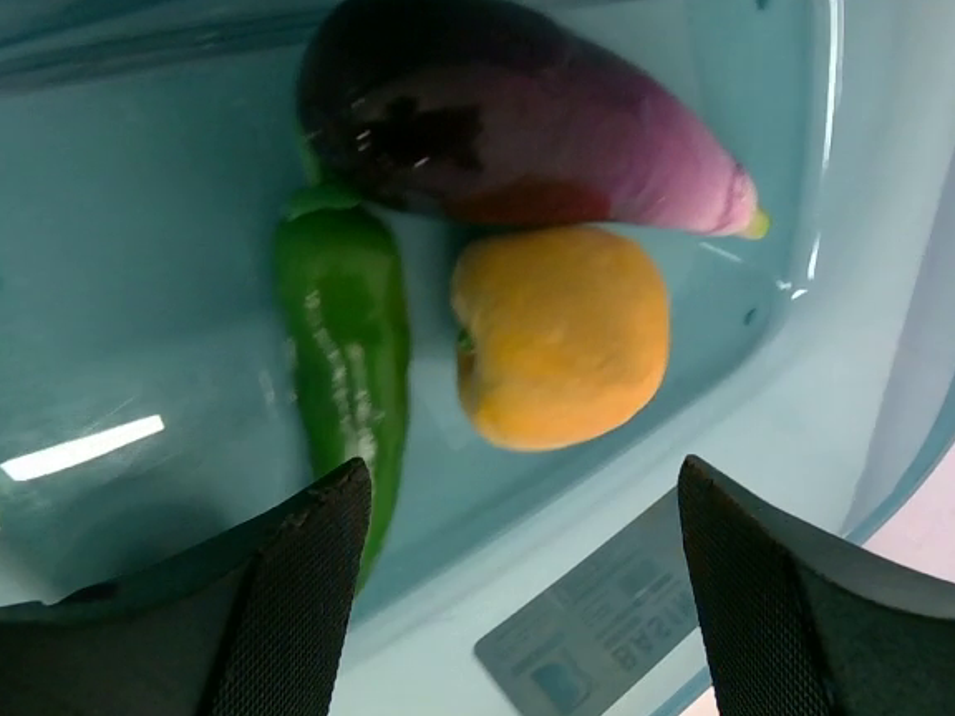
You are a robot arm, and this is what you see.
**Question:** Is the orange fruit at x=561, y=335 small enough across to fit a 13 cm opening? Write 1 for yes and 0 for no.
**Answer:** 1

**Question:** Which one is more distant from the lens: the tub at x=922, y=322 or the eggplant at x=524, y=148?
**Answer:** tub

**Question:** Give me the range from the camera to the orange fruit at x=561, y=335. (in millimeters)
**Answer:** 160

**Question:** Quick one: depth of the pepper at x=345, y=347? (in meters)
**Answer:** 0.15

